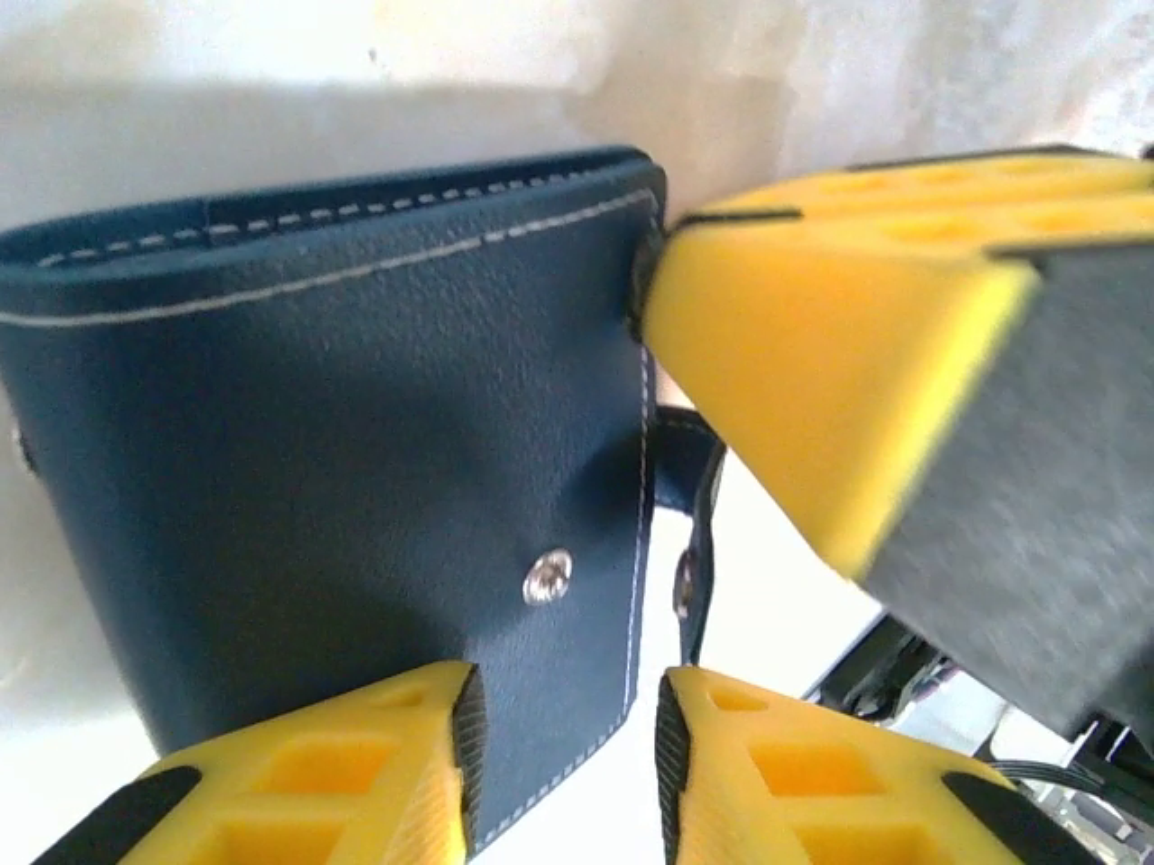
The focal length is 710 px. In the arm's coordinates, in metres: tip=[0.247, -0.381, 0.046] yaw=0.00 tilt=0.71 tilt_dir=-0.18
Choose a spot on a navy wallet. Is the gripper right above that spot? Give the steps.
Navy wallet: pixel (325, 451)
Spot straight below the gripper: (522, 648)
Offset right in the image ≈ -0.020 m
Offset up in the image ≈ 0.040 m
Image right, in the arm's axes = (cos(yaw), sin(yaw)) = (cos(0.00), sin(0.00)) = (1.000, 0.000)
Image up, in the arm's axes = (-sin(yaw), cos(yaw)) = (0.000, 1.000)
Move = offset right × image right + offset up × image up = -0.020 × (1.000, 0.000) + 0.040 × (0.000, 1.000) = (-0.020, 0.040) m
Goal = tip + move = (0.247, -0.381) + (-0.020, 0.040) = (0.227, -0.341) m
Length of the move = √((-0.020)² + 0.040²) = 0.045 m
Lined up (within 0.02 m)? 0.045 ≥ 0.02, so no
